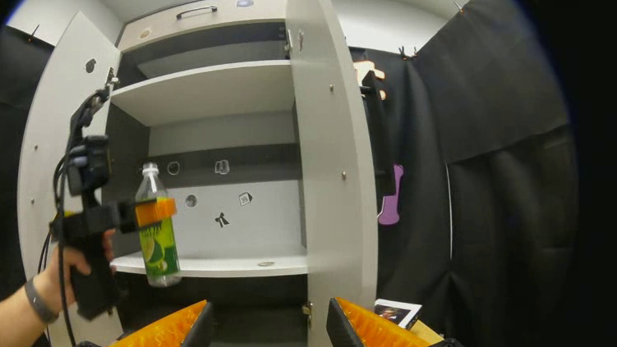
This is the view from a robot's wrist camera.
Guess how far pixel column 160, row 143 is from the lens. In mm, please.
Looks like 710 mm.
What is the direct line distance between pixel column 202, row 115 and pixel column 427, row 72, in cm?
roughly 108.0 cm
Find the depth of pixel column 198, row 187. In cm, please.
That's 70.1 cm.
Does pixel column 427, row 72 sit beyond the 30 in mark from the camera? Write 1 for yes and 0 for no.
1
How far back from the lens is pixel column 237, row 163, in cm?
I'd estimate 72.6 cm.
